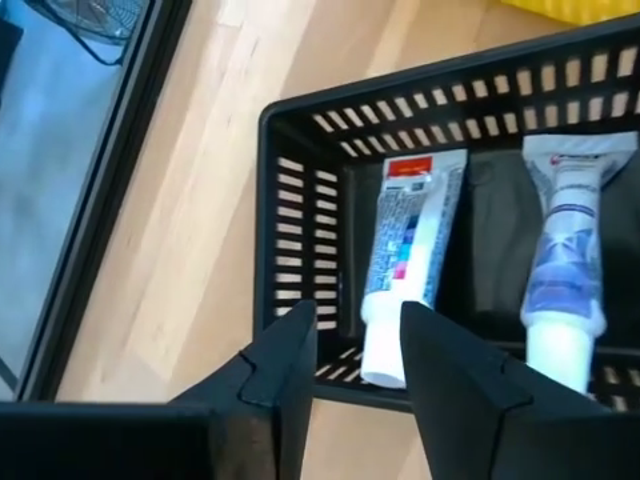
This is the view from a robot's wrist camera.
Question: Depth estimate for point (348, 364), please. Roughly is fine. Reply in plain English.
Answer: Roughly 7 inches.

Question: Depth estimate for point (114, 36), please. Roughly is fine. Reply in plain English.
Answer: Roughly 61 inches.

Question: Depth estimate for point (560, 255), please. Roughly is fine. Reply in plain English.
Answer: Roughly 5 inches.

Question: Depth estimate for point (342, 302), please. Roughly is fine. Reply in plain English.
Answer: Roughly 8 inches.

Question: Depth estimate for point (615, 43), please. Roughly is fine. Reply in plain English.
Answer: Roughly 5 inches.

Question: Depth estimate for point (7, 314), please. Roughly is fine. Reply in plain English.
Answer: Roughly 77 inches.

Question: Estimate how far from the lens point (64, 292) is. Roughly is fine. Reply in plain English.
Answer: 12 inches, roughly.

